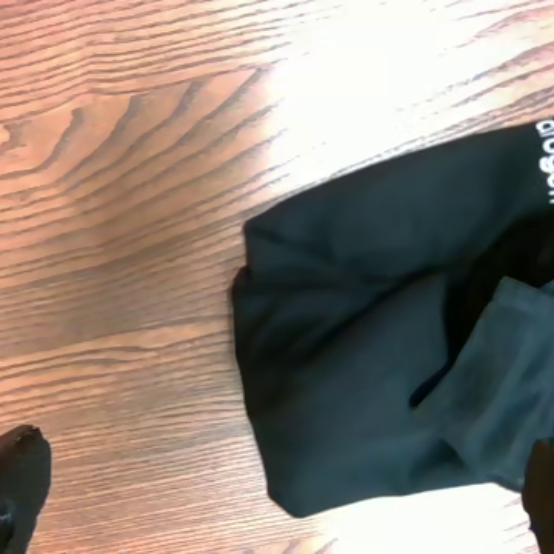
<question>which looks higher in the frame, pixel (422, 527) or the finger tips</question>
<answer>The finger tips</answer>
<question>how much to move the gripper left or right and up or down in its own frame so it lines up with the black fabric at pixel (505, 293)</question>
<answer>Right 3.7 inches, down 1.1 inches</answer>
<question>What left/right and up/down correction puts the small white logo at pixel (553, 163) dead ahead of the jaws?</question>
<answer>Right 5.1 inches, up 0.6 inches</answer>
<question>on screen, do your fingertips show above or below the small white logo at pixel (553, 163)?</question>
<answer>Below</answer>
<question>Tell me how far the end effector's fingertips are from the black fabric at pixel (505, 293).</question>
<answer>About 6.0 inches</answer>
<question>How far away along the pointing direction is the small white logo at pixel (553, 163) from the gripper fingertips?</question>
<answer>About 6.9 inches</answer>
